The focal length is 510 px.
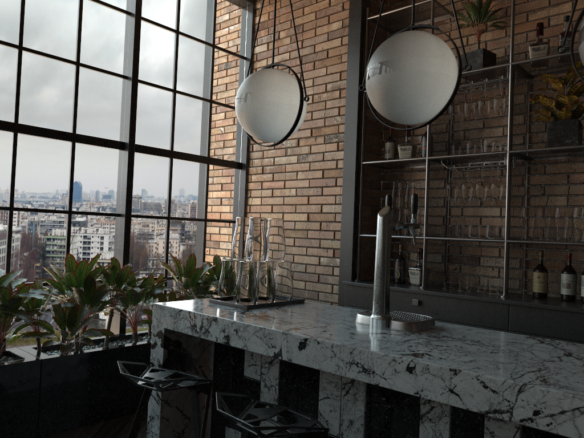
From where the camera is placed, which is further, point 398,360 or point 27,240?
point 27,240

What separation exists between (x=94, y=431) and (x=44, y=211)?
4.91ft

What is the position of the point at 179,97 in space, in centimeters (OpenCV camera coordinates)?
(-96, -103, 431)

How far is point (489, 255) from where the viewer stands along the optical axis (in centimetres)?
365

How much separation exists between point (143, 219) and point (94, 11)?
160 cm

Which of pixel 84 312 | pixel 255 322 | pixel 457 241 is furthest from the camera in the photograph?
pixel 457 241

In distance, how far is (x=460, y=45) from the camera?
152 inches

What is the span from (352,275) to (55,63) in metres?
2.66

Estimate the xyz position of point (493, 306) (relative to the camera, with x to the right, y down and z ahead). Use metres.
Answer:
(1.25, 0.54, 3.13)

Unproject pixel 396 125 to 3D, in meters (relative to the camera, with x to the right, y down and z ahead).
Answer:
(0.87, -0.78, 4.22)

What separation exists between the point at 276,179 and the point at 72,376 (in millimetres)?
2313

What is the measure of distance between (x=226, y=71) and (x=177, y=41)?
563 millimetres

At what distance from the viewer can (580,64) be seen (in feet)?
10.1

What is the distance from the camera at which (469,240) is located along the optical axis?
338cm

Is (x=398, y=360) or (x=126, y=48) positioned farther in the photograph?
(x=126, y=48)

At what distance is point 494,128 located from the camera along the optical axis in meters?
3.67

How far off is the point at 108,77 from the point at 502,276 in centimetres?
325

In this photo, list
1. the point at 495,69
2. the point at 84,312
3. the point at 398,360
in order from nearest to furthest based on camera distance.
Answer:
the point at 398,360, the point at 84,312, the point at 495,69

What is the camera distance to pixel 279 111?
7.33 ft

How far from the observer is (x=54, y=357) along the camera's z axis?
117 inches

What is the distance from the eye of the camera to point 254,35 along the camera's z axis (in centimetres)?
484

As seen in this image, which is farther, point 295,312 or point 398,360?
point 295,312

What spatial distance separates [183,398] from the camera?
236 centimetres
